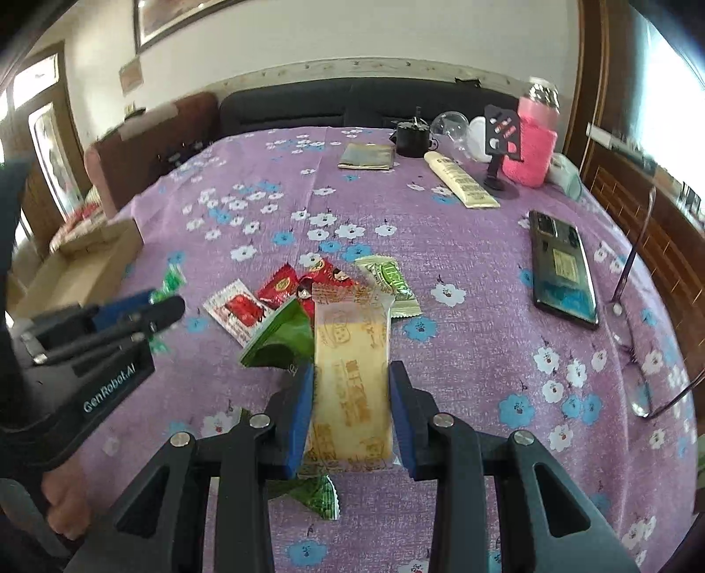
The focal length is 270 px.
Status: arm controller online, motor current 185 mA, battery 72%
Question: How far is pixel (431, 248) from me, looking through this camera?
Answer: I'd estimate 24.0cm.

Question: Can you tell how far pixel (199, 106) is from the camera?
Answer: Its depth is about 117.4cm.

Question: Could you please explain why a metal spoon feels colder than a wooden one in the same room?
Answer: Metal conducts heat away from your hand faster than wood does.

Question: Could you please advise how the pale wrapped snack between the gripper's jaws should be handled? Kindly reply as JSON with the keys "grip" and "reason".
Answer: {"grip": "gentle, from both sides", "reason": "the snack could be crushed or its wrapper torn"}

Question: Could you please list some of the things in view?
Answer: Wrapped snacks, phone, eyeglasses, pink bottle, floral tablecloth, cardboard box

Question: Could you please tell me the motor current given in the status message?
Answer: 185 mA

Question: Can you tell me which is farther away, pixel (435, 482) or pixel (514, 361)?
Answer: Pixel (514, 361), by depth.

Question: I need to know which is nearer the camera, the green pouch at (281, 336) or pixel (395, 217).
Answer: The green pouch at (281, 336), it seems.

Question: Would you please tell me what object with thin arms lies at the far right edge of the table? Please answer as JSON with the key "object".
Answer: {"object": "eyeglasses"}

